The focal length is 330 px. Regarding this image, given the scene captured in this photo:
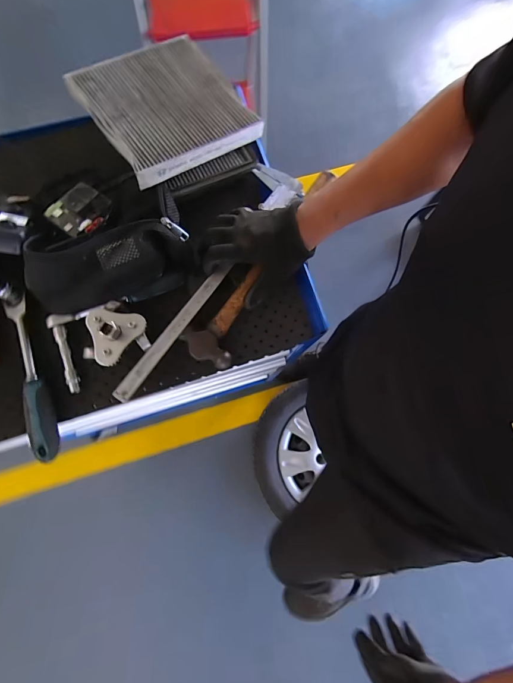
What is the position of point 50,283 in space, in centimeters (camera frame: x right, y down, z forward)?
(-25.9, -7.5, 40.2)

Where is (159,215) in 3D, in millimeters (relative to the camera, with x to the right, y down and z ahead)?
(-129, -169, 421)

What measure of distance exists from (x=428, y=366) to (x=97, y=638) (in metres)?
2.297

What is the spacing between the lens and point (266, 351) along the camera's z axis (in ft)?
1.515

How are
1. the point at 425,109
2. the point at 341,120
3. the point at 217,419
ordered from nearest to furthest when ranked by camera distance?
the point at 425,109, the point at 217,419, the point at 341,120

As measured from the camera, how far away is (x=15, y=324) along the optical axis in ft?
1.429

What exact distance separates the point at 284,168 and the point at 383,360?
64.46 inches

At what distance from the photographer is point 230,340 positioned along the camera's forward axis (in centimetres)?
46.1

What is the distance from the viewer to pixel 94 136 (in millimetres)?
503

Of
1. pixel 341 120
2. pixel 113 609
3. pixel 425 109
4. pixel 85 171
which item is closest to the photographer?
pixel 425 109

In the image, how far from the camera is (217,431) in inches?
53.25

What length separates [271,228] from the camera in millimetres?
412

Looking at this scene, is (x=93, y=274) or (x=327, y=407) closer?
(x=93, y=274)

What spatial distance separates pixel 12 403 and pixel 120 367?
0.149 metres

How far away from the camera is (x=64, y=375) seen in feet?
1.395

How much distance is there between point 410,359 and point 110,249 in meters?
0.389

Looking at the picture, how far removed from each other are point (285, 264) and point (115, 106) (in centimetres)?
32.6

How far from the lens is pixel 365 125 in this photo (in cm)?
169.7

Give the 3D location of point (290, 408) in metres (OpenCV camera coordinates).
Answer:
(0.120, 0.233, 1.206)

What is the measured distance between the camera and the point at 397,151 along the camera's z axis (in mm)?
379

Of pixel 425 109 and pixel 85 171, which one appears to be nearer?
pixel 425 109

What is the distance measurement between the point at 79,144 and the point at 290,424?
3.313ft

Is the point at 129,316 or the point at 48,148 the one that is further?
the point at 48,148
